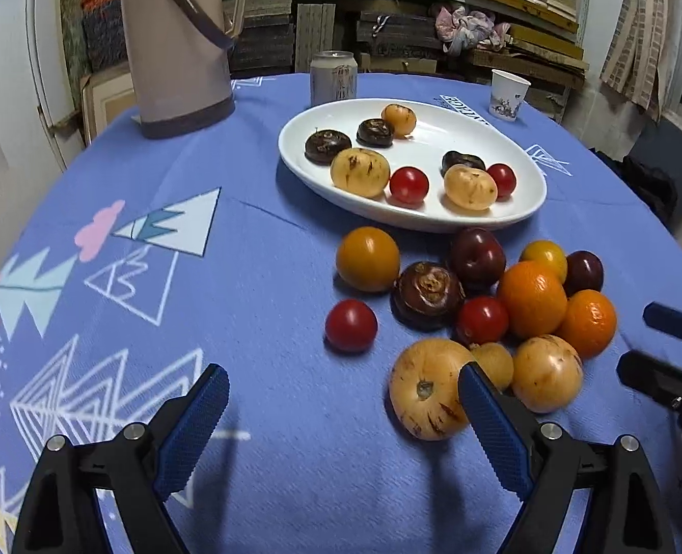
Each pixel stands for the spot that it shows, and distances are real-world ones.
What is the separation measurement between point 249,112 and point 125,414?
432 millimetres

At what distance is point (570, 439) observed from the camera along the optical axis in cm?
6.0

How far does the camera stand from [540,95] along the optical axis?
1.156 metres

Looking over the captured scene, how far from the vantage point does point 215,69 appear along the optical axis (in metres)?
0.348

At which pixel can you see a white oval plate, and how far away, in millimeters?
[445, 131], 345 millimeters

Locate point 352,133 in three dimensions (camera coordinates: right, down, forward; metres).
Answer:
(0.013, -0.164, 0.332)

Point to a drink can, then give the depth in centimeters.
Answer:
(334, 77), 35.2 centimeters

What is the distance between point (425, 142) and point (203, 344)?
1.025 feet

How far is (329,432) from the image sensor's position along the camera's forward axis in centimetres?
13.8

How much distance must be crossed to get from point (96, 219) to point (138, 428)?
0.925ft

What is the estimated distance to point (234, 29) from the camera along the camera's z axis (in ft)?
1.097

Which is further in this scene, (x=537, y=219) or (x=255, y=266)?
(x=537, y=219)

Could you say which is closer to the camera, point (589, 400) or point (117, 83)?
point (589, 400)

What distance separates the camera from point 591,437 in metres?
0.123

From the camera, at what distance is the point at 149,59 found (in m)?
0.286

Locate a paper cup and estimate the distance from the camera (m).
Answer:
[509, 95], 0.416 m

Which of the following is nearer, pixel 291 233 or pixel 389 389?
pixel 389 389

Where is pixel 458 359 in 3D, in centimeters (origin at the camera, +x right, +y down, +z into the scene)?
(5.0, 3.5, 12.4)

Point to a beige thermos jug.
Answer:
(175, 31)

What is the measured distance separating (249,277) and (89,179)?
1.047ft

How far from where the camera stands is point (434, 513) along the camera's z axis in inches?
4.31
